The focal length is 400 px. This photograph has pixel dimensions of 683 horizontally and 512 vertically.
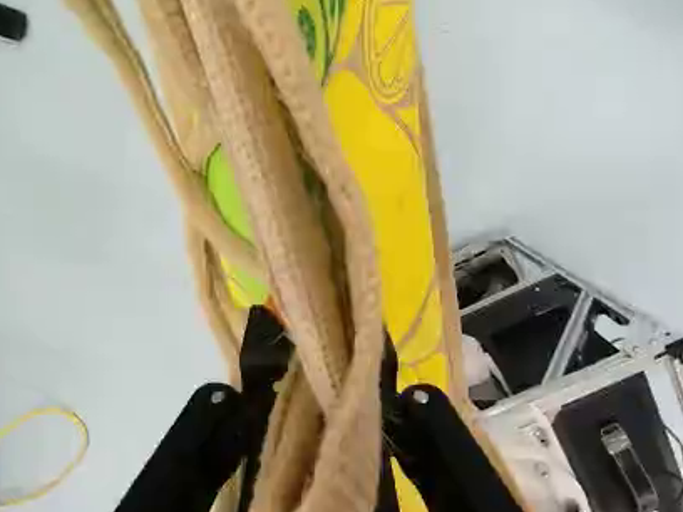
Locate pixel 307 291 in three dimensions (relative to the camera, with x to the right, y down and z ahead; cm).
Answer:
(-1.0, 1.0, 11.7)

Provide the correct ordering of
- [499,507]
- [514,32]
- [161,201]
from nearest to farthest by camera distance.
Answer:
[499,507] → [514,32] → [161,201]

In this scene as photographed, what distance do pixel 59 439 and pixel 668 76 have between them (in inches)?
74.38

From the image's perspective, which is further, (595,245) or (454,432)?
(595,245)

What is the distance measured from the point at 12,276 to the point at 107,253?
28.7cm

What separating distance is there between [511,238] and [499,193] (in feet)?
0.369

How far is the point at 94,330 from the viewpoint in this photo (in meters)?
1.088

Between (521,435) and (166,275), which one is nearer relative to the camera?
(521,435)

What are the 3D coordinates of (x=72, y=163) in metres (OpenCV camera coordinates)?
(-0.674, -0.232, 0.944)

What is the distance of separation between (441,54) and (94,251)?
99.2 cm

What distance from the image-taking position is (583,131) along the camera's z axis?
0.941m

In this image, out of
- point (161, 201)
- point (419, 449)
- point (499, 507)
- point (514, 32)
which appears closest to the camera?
point (499, 507)

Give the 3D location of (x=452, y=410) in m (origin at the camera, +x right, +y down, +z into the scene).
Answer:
(0.033, 0.046, 0.125)

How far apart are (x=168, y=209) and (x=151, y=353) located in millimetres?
422

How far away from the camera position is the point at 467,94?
91.2 centimetres

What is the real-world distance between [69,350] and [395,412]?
127.4 cm

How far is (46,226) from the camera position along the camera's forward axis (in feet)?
3.257

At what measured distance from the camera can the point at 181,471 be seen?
104 millimetres

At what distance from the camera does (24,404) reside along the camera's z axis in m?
1.158

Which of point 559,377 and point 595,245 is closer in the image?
point 559,377

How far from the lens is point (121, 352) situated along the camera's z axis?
1110mm

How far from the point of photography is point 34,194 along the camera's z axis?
967 mm

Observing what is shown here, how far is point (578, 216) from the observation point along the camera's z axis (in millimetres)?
1005
